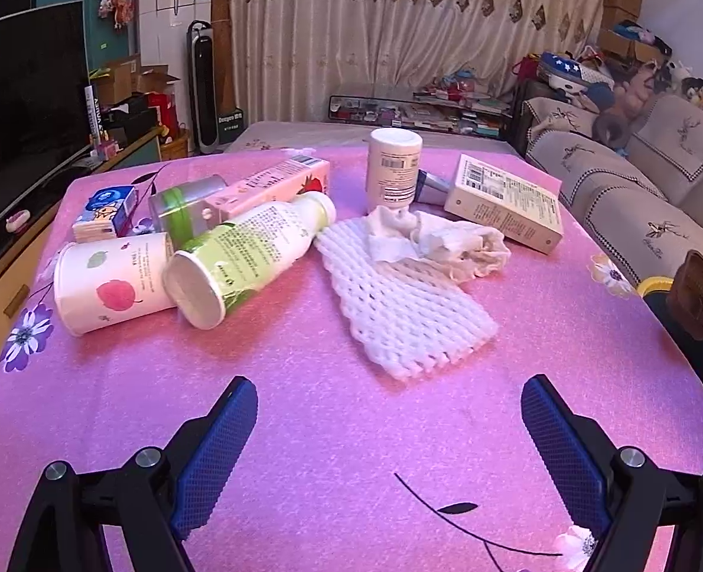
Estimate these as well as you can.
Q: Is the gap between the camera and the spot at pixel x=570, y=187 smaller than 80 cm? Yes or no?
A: No.
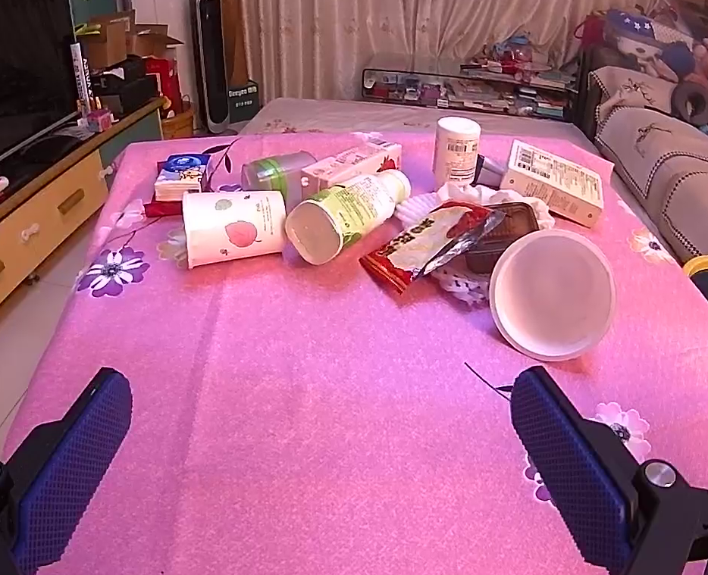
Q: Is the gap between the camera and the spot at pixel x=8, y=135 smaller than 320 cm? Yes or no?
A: Yes.
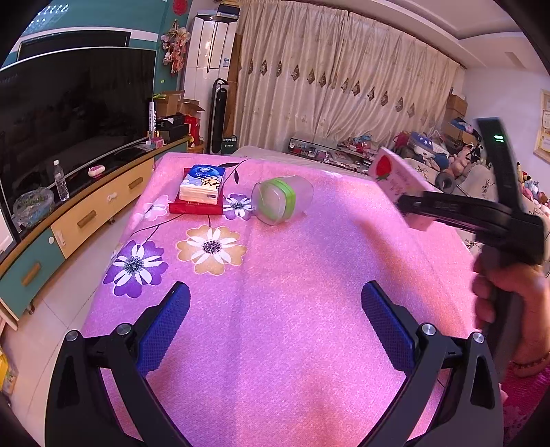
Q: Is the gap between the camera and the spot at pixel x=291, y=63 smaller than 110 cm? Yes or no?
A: No.
